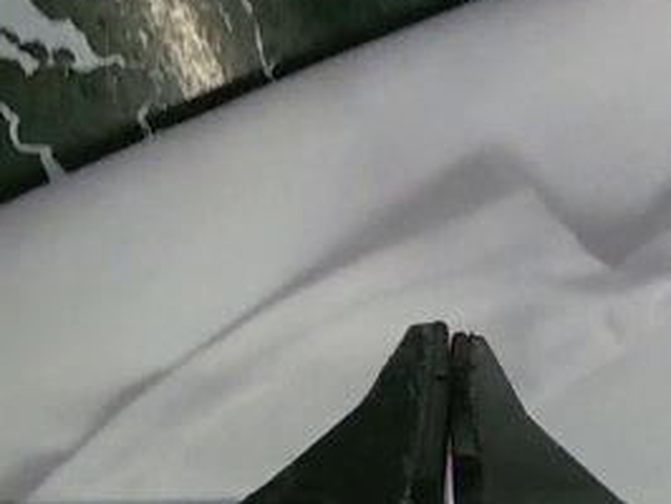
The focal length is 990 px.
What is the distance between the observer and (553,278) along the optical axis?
0.229m

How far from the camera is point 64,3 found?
0.193 m

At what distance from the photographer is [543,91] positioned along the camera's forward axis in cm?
20.2

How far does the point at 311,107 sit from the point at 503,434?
0.390 ft

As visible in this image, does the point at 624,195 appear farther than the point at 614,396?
No

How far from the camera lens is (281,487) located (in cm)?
8.9

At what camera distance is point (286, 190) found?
215 millimetres

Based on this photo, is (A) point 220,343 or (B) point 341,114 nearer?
(B) point 341,114

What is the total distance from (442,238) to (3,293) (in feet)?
0.321

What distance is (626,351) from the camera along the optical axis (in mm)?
241

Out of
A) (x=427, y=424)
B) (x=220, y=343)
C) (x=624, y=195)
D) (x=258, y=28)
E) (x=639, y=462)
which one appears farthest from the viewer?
(x=639, y=462)

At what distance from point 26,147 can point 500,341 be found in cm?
11.5

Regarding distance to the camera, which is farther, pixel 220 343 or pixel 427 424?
pixel 220 343

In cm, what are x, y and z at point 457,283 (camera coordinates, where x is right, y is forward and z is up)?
(2.9, 22.9, -0.7)

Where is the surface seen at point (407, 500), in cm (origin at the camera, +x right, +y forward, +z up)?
(0.6, 8.2, -2.1)

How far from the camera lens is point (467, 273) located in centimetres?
22.8

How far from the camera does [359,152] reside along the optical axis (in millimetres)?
210

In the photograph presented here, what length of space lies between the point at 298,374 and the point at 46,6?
0.102m

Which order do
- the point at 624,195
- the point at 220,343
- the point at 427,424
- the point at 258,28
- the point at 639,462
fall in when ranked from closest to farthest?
1. the point at 427,424
2. the point at 258,28
3. the point at 624,195
4. the point at 220,343
5. the point at 639,462

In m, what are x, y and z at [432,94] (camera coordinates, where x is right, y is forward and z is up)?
(0.020, 0.202, 0.033)

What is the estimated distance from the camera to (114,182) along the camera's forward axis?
0.214 m

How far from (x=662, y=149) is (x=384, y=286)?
70mm

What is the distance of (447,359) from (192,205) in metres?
0.104
